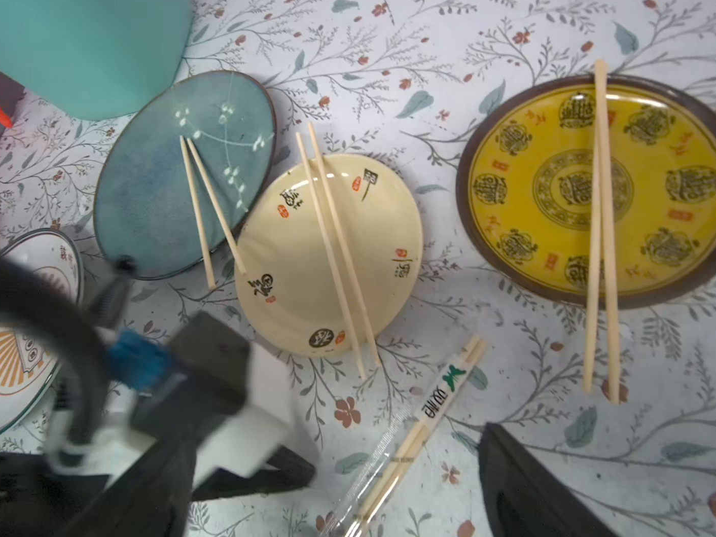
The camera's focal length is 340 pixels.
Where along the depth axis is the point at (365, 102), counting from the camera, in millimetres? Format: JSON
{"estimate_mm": 306}
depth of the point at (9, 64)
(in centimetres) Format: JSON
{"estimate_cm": 33.2}
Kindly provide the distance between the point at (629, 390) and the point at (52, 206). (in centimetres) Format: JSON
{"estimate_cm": 58.7}
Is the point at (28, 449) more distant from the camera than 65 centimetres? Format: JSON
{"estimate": false}
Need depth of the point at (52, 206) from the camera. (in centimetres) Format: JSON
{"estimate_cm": 40.2}
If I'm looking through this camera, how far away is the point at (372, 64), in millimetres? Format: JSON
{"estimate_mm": 318}
